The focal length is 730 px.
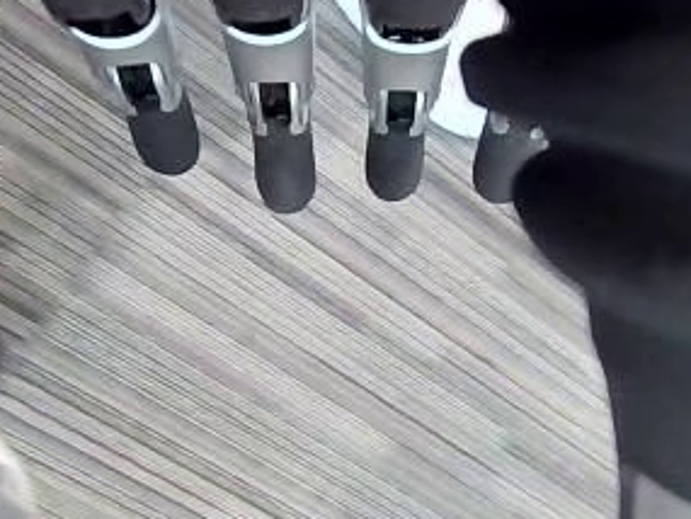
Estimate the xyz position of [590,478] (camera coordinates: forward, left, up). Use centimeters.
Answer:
(62.2, -21.0, -18.9)

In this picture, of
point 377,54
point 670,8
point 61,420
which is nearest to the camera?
point 670,8

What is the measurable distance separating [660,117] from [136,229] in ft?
1.604

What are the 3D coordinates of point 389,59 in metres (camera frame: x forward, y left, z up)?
(0.157, -0.009, 0.042)

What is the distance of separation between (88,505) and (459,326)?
30.1cm

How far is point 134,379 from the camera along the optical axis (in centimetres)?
51.7

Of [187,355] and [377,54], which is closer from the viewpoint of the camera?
[377,54]

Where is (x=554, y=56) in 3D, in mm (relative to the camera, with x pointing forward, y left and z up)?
(63, -18, 17)

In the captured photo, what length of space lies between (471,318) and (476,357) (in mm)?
32

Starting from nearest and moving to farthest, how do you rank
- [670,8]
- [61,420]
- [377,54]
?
[670,8] < [377,54] < [61,420]

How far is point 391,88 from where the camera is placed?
0.165 metres

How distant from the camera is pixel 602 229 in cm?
6.5

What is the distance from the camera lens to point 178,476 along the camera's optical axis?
1.734 ft

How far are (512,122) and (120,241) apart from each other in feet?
1.541

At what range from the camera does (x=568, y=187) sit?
0.228 feet

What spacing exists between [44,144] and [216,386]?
0.660 feet

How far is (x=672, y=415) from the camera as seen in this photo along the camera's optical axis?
6.7 cm

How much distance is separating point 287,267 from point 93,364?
15.0 cm

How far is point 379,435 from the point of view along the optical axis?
56.8 centimetres

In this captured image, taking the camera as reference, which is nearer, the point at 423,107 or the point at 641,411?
the point at 641,411

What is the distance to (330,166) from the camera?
55.1 cm

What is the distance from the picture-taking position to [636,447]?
7.4 centimetres

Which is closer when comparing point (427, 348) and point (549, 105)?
point (549, 105)
